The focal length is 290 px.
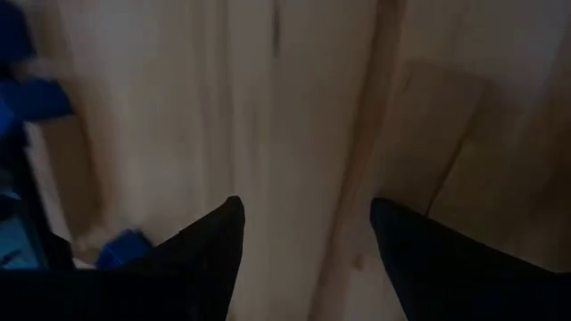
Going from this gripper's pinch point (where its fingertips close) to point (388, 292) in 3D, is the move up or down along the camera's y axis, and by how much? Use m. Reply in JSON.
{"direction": "down", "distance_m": 0.040}

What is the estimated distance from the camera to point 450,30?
87 millimetres

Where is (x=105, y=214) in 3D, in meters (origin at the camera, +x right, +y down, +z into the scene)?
(-0.131, 0.037, 0.207)

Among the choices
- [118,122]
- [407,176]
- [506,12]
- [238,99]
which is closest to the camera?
[506,12]

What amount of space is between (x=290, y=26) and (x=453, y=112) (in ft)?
0.211

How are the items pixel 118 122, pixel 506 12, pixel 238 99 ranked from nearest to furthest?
pixel 506 12, pixel 238 99, pixel 118 122

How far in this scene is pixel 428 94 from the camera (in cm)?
9.4

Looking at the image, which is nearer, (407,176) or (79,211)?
(407,176)

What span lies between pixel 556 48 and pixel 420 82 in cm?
3.5

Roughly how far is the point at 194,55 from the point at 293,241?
3.91 inches

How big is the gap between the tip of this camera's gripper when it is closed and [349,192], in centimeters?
2.0

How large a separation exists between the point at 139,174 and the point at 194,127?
0.058m

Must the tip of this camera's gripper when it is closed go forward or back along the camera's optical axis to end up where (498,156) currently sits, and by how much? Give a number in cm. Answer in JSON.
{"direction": "back", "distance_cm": 1.8}

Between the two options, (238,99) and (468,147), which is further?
(238,99)

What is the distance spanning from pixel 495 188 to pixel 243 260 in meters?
0.128

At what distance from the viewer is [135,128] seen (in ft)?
0.532

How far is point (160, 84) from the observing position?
143 millimetres

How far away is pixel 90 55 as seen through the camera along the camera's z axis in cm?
15.6

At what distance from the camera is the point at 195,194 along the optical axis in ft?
0.531

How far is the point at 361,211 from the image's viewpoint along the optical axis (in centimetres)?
12.0

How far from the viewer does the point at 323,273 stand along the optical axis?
5.63 inches

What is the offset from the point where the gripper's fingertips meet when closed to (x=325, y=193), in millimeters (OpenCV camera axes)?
(6, -6, 16)

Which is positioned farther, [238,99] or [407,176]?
[238,99]

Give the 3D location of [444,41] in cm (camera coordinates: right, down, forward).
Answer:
(4.8, -3.8, 8.8)

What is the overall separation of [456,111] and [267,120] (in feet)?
0.234

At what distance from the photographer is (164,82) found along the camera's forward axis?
5.58 inches

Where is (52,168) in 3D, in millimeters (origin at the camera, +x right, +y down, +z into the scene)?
(-149, 4, 181)
